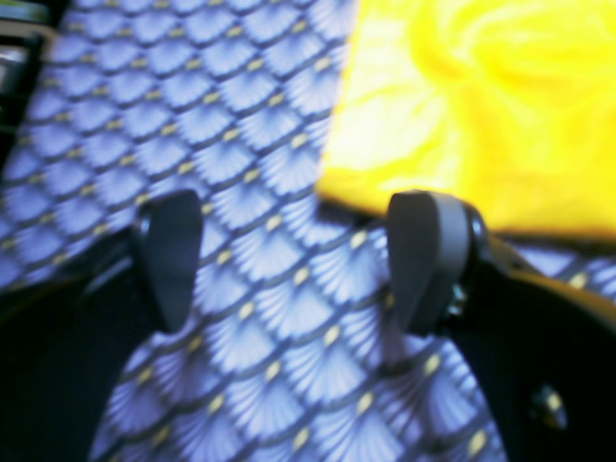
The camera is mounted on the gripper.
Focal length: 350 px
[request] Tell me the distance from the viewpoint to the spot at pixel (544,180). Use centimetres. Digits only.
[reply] 13
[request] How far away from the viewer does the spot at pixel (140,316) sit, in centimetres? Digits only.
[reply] 8
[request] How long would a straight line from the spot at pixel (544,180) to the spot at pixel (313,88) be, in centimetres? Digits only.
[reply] 11
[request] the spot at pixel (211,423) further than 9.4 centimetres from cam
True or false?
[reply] True
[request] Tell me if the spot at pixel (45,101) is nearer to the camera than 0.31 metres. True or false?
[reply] True
